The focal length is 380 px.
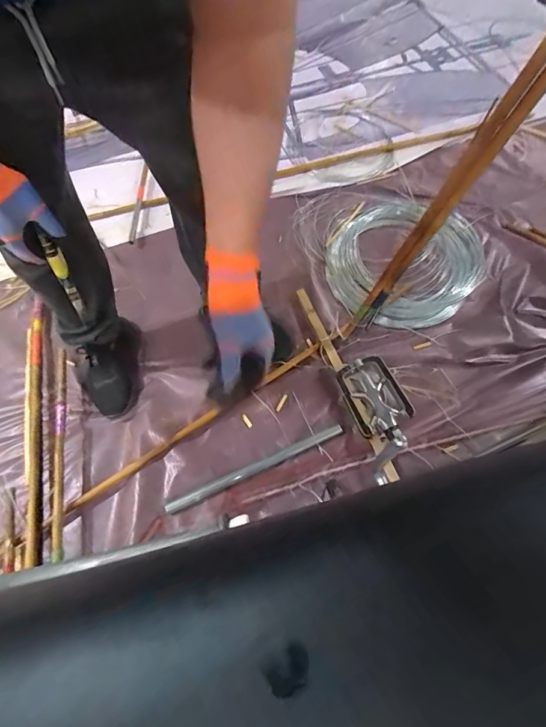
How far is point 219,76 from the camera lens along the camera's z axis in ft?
1.170

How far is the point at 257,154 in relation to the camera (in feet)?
1.244

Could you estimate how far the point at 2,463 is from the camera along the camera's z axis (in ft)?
3.162

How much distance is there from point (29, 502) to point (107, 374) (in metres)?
0.325

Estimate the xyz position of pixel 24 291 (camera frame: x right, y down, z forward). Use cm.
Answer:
(-75.4, -21.9, 114.3)

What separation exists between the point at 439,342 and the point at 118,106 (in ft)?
3.008

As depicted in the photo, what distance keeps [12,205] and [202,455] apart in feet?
2.086

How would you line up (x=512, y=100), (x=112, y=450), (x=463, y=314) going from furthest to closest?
(x=463, y=314)
(x=112, y=450)
(x=512, y=100)

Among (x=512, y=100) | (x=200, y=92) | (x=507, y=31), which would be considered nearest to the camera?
(x=200, y=92)

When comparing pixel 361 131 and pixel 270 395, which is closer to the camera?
pixel 270 395

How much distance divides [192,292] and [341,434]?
2.920 feet

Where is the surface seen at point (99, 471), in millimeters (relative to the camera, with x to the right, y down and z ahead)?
(-409, 256, 895)

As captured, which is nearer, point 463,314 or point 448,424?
point 448,424

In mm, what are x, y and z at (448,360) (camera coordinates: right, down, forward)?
(476, -7, 1034)

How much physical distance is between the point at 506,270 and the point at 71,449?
1340mm

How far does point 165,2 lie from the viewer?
42.2 cm

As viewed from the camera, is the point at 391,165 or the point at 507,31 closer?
the point at 391,165

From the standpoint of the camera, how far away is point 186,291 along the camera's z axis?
4.984ft

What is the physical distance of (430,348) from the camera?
41.59 inches

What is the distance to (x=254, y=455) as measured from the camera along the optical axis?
930 mm

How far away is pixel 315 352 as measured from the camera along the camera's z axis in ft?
3.357

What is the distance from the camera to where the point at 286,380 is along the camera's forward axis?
995 mm

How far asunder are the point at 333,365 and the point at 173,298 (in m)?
0.790
